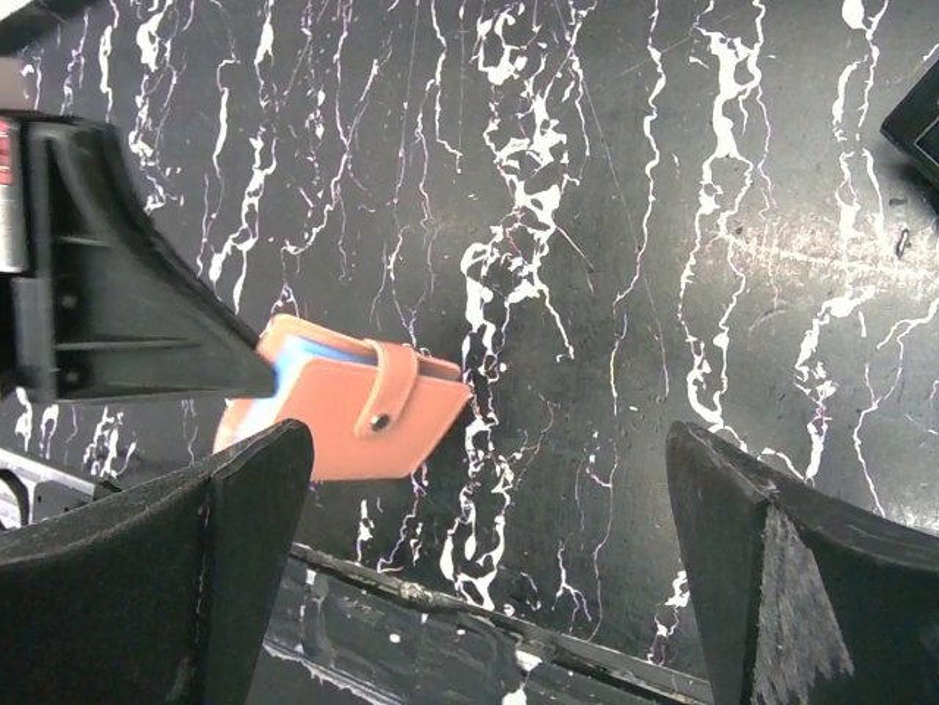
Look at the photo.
Which side of the fingers is the card holder at (376, 395) on, and how far over?
A: left by 5.4 cm
B: right by 5.4 cm
Answer: A
Would the hand remain short of the card holder at (376, 395) following a 6 cm forward move along its axis?
A: No
B: Yes
Answer: B
